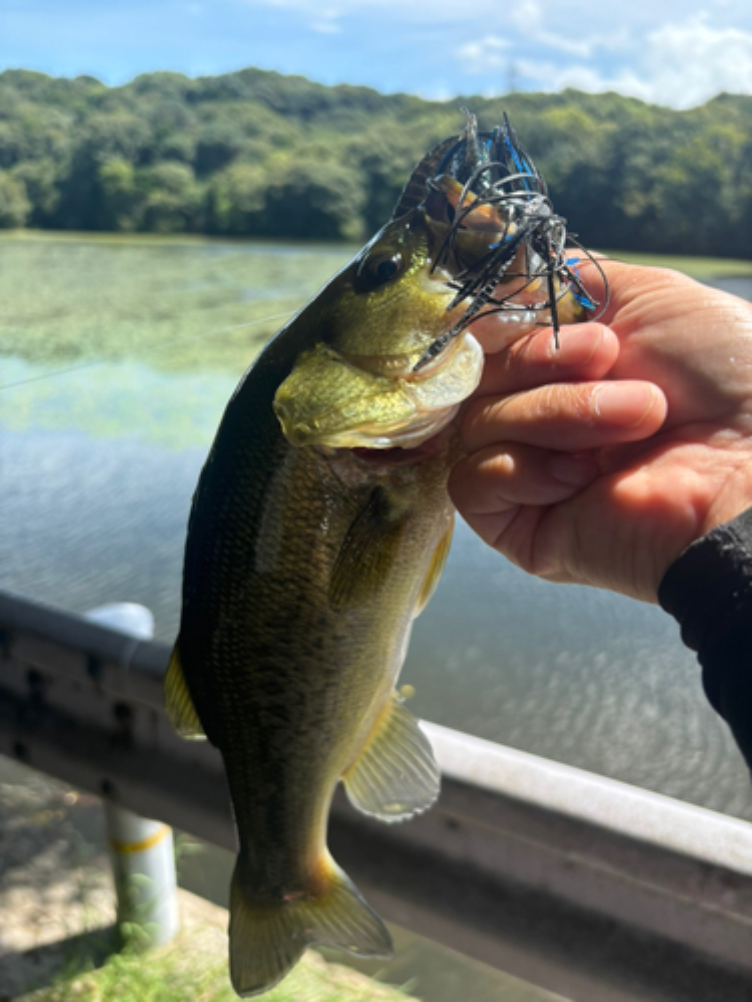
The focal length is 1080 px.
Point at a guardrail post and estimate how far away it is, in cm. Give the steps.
Position in the image: (139, 834)
Edge pixels: (123, 602), (147, 942)
Size in pixels = √((147 - 123)² + (942 - 602)²) = 341 px
Real size ≈ 60.0 cm
Distance from the camera = focal length · real size / size in pixels = 1080 · 60.0 / 341 = 190.0 cm
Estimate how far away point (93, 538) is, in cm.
248.9
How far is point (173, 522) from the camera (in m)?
2.481
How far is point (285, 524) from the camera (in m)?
1.114
